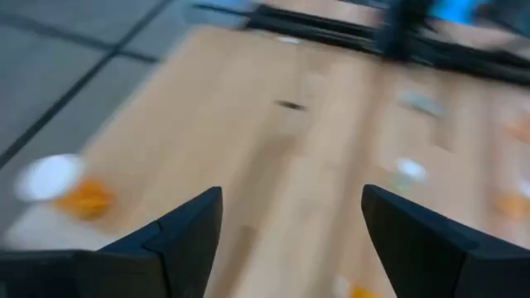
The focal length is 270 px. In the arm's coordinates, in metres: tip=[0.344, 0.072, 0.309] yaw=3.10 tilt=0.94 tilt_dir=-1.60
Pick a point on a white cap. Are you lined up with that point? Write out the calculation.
White cap: at (52, 175)
Spot straight below the gripper: (279, 292)
Error right in the image ≈ -0.206 m
Error up in the image ≈ 0.070 m
Image right, in the arm's axes = (cos(yaw), sin(yaw)) = (cos(3.10), sin(3.10)) = (-0.999, 0.042)
Image up, in the arm's axes = (-sin(yaw), cos(yaw)) = (-0.042, -0.999)
Move = error right * image right + error up * image up = -0.206 * (-0.999, 0.042) + 0.070 * (-0.042, -0.999) = (0.203, -0.079) m
New position = tip + move = (0.344, 0.072) + (0.203, -0.079) = (0.547, -0.007) m
Distance to move = sqrt(0.203^2 + (-0.079)^2) = 0.218 m
Lined up (within 0.02 m)? 0.218 >= 0.02, so no
